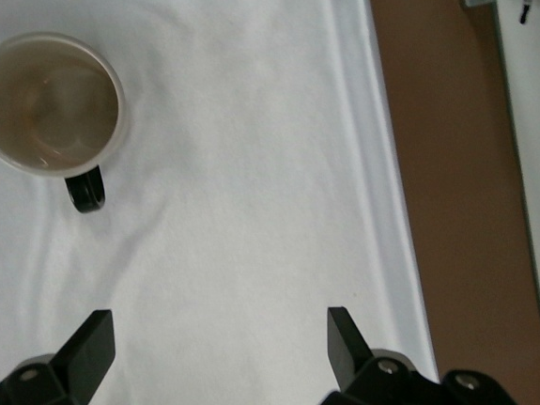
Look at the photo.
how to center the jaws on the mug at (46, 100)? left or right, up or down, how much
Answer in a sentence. Adjust 159 mm to the left and 112 mm up.
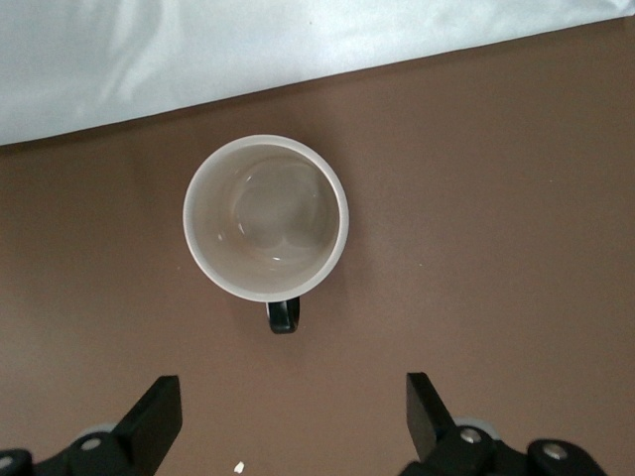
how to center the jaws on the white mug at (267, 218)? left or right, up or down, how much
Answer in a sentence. Adjust 29 mm to the left and 60 mm up.
